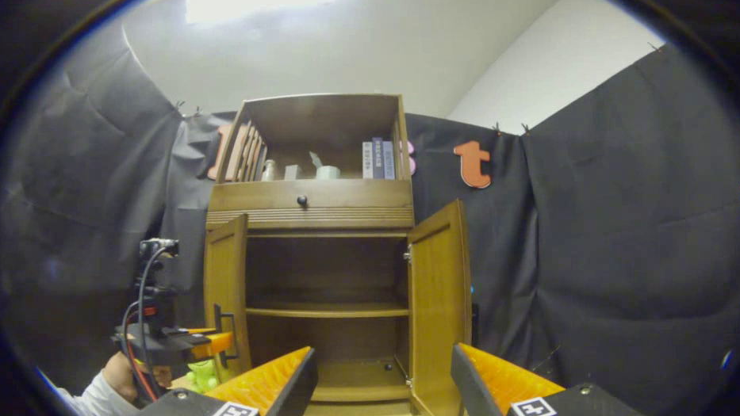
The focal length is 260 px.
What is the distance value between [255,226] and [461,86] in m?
2.580

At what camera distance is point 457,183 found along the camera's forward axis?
45.77 inches

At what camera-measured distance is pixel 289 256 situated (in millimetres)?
934

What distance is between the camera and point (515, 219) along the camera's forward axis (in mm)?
1075

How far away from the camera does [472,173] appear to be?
1195 mm

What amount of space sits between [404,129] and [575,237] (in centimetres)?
86.9

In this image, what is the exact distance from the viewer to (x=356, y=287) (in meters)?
0.912

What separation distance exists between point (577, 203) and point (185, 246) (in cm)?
165.3

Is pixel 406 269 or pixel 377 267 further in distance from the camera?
pixel 377 267

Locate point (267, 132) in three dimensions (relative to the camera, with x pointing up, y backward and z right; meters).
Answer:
(0.385, -1.002, -0.441)

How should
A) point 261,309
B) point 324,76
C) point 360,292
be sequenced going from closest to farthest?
point 261,309 < point 360,292 < point 324,76

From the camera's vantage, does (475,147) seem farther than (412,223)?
Yes

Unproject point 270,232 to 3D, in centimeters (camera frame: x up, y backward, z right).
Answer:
(-6.4, -60.7, -25.4)

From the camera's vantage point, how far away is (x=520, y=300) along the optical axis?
0.930 meters

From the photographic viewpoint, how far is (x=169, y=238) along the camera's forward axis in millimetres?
769

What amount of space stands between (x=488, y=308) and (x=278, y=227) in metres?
0.905

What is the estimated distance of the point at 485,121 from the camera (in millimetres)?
1887

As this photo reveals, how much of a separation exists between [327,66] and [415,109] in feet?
3.761

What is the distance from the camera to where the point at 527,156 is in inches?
48.67

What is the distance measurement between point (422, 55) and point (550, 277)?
222.8 cm

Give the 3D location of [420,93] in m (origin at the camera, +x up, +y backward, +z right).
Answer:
(1.409, -2.435, 0.514)

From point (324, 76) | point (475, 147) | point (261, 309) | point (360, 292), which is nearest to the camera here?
point (261, 309)

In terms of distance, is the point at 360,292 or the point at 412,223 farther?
the point at 360,292
